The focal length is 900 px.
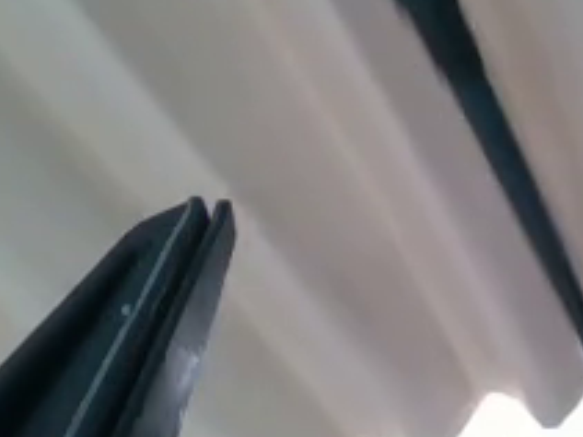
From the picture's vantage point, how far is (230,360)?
1032 mm

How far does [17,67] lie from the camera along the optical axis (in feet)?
2.535

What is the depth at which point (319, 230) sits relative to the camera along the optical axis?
899mm

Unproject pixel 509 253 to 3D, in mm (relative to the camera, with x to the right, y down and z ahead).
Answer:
(225, 35, 911)

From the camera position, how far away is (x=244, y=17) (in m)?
0.746

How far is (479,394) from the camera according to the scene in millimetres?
1121

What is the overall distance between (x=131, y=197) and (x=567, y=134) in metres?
0.407

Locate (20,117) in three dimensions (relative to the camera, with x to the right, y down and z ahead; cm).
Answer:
(-21.5, -8.2, 80.8)

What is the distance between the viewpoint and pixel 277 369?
1.047 m

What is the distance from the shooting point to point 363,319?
99.7 centimetres

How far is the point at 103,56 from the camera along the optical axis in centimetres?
75.3

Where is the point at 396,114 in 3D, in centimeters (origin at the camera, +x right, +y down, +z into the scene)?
(9.3, -9.1, 79.2)

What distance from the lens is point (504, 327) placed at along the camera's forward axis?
99.9 centimetres
